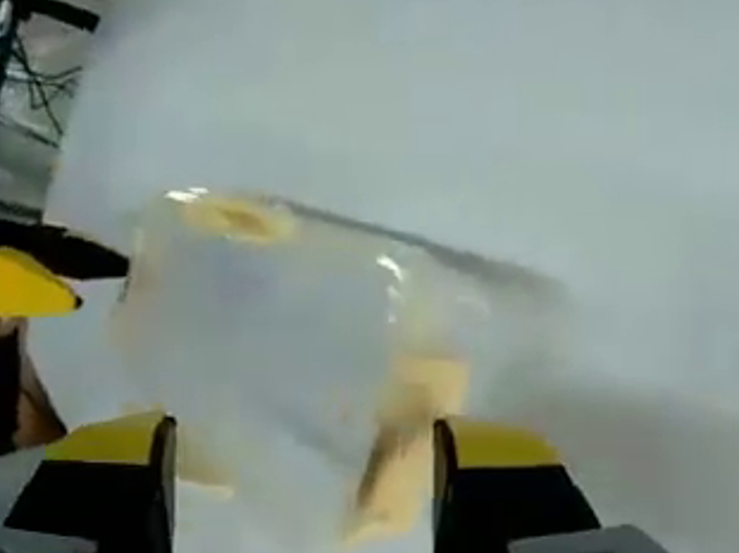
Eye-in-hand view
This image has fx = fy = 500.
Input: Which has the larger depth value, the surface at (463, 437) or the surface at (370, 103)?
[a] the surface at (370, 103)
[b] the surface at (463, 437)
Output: a
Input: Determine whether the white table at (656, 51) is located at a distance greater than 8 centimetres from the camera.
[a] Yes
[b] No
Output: a
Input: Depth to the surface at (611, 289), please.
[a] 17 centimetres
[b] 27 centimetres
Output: a
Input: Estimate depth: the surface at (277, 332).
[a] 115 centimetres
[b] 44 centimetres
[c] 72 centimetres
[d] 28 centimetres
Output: d
